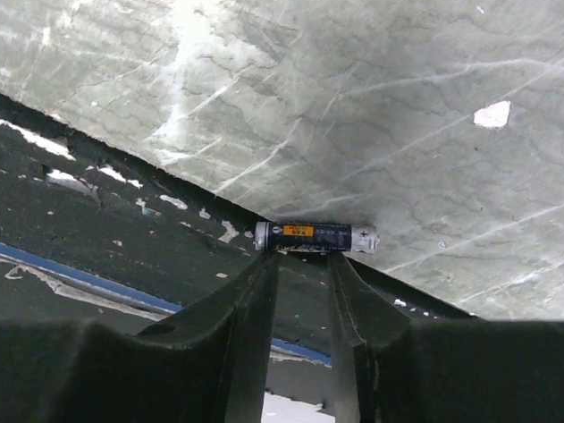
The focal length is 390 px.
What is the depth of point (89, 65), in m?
0.10
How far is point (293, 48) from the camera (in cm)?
9.7
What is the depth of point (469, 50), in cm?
9.7
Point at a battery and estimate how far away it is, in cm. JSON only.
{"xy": [279, 235], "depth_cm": 13.7}
